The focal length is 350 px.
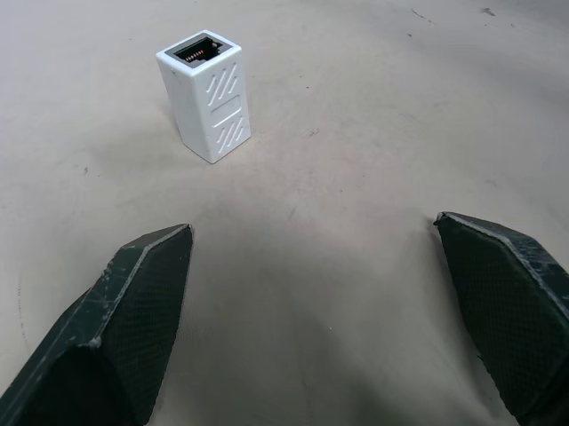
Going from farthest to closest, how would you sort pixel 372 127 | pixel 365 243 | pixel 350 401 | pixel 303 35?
pixel 303 35 → pixel 372 127 → pixel 365 243 → pixel 350 401

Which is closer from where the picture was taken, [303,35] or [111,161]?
[111,161]

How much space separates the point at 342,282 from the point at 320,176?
4.0 centimetres

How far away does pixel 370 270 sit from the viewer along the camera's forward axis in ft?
0.319

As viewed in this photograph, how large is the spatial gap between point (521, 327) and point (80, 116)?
0.161 m

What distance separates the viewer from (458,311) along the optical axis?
0.293 feet

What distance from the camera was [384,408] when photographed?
0.077 m

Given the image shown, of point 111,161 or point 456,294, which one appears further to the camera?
point 111,161

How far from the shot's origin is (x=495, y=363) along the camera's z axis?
7.0 cm

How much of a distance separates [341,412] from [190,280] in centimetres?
5.1

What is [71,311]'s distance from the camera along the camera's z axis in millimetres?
61

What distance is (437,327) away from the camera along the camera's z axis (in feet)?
0.286

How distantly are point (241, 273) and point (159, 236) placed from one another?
25 millimetres

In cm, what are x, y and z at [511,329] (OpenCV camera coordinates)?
(4.3, 2.2, 6.6)

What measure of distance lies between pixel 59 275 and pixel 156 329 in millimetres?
47

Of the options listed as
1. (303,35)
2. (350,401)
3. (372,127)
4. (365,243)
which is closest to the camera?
(350,401)

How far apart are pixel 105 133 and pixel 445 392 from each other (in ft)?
0.461

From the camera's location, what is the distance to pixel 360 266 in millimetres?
98

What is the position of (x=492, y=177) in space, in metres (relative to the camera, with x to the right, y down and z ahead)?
(0.068, -0.012, 0.114)

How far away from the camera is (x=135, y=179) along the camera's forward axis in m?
0.122

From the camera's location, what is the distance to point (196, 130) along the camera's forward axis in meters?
0.115

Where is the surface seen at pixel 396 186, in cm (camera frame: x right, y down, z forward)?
(3.6, -0.9, 11.5)

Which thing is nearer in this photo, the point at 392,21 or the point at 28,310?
the point at 28,310
